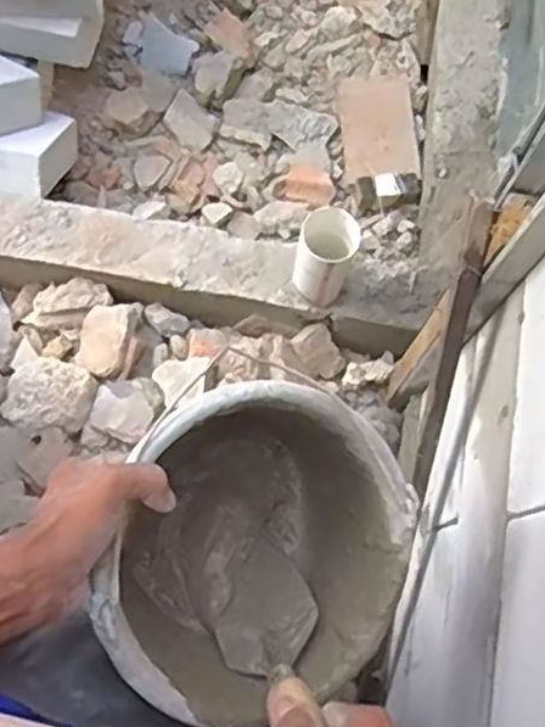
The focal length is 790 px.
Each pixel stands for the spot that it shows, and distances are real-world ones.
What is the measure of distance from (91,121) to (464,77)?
2.733ft

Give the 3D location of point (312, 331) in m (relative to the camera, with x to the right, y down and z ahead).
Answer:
(0.078, -0.063, 1.556)

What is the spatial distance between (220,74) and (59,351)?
0.75 m

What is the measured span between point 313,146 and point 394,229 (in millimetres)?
268

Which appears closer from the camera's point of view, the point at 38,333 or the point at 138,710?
the point at 138,710

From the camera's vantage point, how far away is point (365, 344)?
1.63m

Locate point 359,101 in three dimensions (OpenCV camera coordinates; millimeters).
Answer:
(199, -599, 1775)

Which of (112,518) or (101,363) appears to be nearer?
(112,518)

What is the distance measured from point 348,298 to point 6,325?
67.8 cm

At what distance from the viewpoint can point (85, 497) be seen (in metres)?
0.50

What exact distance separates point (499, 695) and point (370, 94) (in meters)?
1.41

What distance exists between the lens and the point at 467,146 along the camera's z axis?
5.154ft

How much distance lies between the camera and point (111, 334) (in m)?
1.50

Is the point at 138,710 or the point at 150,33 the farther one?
the point at 150,33

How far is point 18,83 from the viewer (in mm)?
1516

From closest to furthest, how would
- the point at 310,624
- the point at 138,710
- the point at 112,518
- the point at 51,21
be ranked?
1. the point at 112,518
2. the point at 138,710
3. the point at 310,624
4. the point at 51,21

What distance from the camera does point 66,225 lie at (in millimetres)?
1512

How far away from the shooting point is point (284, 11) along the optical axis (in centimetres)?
190.3

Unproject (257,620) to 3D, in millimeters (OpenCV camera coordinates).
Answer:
(-12, 204, 651)

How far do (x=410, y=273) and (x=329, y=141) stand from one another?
444 mm

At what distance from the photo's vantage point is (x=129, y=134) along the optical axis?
1785mm

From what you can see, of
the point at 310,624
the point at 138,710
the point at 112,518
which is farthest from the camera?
the point at 310,624

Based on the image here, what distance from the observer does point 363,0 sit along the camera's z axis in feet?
6.19
